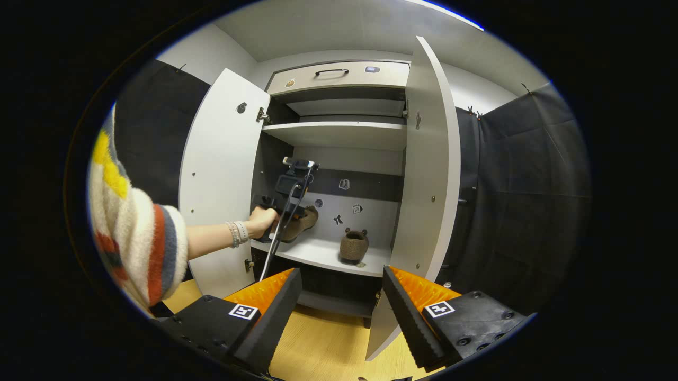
Which one's further back, pixel x=358, y=276 or pixel x=247, y=169?
pixel x=358, y=276
Is distance camera to the drawer at x=339, y=78 smaller than 0.22 m? True or false?
false
How far are the drawer at x=339, y=78 and pixel x=327, y=120 from each other?
0.305 m
how far between pixel x=357, y=274 and pixel x=247, y=169
0.665 m
Depth check: is pixel x=306, y=197 in front of pixel x=273, y=81 from the camera's point of view? True or false?
false
